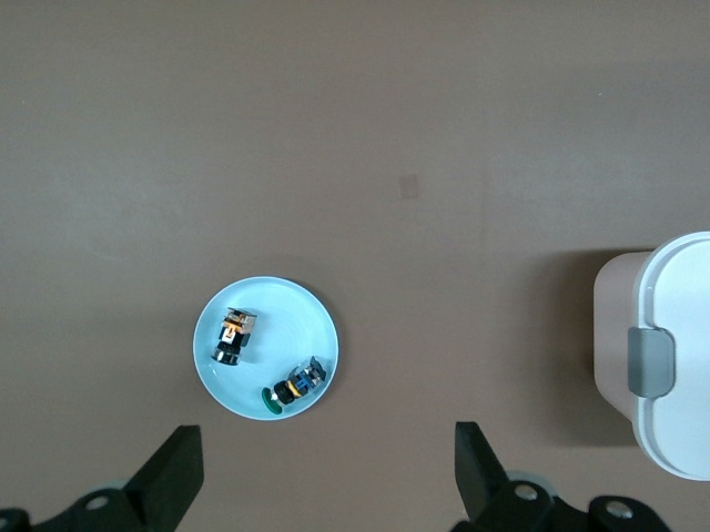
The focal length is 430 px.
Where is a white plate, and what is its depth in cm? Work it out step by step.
Position in the image: (294, 329)
Opposite edges: (193, 348), (337, 348)
Span in the image = 337 - 193 = 144 px
Actual span ≈ 18.5 cm
Distance from the camera = focal length × actual span / span in the image = 430 × 18.5 / 144 = 55.2 cm
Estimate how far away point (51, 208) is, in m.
0.56
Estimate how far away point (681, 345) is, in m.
0.37
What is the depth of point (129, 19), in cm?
54.4
